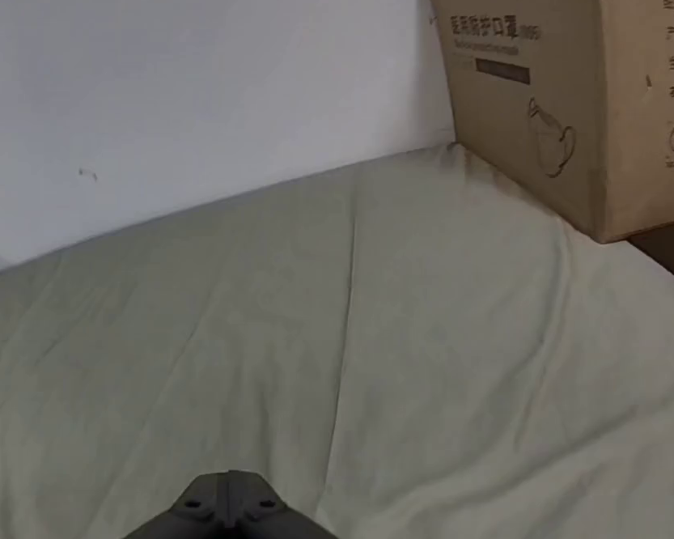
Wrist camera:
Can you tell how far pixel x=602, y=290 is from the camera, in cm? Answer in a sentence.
Pixel x=602, y=290 is at a depth of 53.4 centimeters.
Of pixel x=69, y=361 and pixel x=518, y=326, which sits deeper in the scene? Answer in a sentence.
Between pixel x=69, y=361 and pixel x=518, y=326, the one lying at greater depth is pixel x=69, y=361.
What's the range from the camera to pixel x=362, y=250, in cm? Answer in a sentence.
The distance from the camera to pixel x=362, y=250 is 72.9 centimeters.
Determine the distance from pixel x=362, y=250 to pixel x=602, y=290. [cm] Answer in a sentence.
Measured point to point, pixel x=362, y=250 and pixel x=602, y=290 are 36.2 centimeters apart.
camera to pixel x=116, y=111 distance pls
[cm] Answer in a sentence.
The estimated depth of pixel x=116, y=111 from the camera is 96.9 centimeters.
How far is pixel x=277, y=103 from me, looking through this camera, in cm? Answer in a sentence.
The distance between the lens and pixel x=277, y=103 is 104.0 centimeters.
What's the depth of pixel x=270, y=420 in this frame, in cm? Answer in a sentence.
Pixel x=270, y=420 is at a depth of 44.9 centimeters.
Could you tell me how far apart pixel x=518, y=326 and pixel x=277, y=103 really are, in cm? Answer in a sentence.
The straight-line distance between pixel x=518, y=326 and pixel x=277, y=103 is 77.7 centimeters.
